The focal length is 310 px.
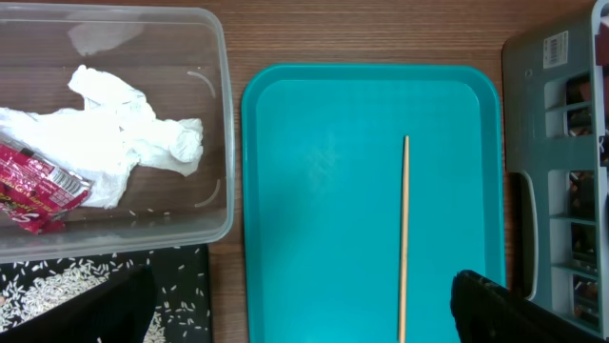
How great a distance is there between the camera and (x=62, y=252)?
0.758 ft

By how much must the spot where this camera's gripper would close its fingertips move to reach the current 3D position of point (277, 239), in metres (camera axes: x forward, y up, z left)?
(0.248, -0.040, 0.030)

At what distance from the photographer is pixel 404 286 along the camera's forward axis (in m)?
0.36

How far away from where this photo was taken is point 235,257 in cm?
34.0

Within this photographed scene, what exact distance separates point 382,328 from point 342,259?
0.314ft

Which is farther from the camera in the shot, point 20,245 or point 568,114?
point 568,114

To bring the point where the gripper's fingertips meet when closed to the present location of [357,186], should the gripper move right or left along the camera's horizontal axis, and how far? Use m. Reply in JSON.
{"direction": "right", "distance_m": 0.061}

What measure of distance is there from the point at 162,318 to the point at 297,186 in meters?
0.20

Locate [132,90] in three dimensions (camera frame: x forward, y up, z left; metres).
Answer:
(0.308, 0.082, 0.173)

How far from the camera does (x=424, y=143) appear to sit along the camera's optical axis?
369 millimetres

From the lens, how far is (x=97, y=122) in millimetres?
297

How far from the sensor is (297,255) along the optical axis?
0.35 m

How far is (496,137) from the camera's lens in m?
0.37

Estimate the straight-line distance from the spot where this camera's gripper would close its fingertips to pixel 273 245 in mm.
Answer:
254

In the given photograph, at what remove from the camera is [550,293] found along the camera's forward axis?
1.105 ft

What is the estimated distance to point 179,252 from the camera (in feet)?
1.08

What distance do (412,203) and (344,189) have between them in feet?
0.28

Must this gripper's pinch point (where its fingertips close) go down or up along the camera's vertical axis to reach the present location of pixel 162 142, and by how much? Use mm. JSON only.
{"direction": "up", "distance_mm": 64}

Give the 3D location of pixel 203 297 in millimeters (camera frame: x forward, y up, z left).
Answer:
(330, -133, 109)

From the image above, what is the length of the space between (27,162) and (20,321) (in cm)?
15.9

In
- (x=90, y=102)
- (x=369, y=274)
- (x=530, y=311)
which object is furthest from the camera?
(x=369, y=274)

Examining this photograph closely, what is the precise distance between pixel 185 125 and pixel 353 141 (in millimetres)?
183

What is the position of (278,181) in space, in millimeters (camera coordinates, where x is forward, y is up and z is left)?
(345, -9, 30)

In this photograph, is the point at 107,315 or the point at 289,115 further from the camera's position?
the point at 289,115

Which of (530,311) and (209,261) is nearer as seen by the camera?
(530,311)

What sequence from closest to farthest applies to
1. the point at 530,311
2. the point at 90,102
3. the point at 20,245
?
1. the point at 530,311
2. the point at 20,245
3. the point at 90,102

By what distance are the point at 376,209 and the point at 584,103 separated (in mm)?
227
